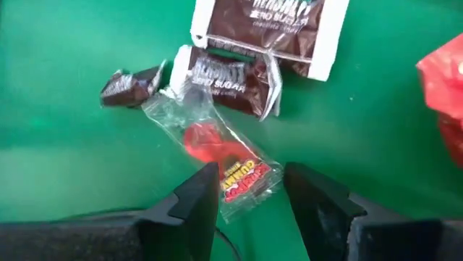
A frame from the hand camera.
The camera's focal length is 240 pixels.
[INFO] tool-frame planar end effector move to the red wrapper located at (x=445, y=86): 5 centimetres to the right / 4 centimetres up
